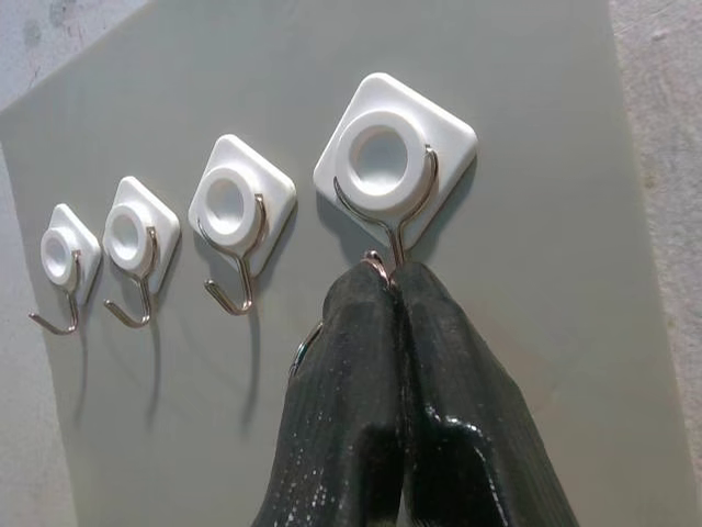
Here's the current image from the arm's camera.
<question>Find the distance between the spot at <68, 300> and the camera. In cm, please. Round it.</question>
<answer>about 23 centimetres</answer>
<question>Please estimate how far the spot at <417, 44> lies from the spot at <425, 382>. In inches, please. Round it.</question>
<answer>about 4 inches</answer>
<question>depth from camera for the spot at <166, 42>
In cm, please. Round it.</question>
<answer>about 18 centimetres</answer>
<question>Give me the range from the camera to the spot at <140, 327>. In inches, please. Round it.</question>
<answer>about 8 inches</answer>
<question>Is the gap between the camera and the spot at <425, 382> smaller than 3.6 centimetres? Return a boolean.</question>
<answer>false</answer>
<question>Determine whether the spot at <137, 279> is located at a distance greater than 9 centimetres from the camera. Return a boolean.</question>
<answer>true</answer>
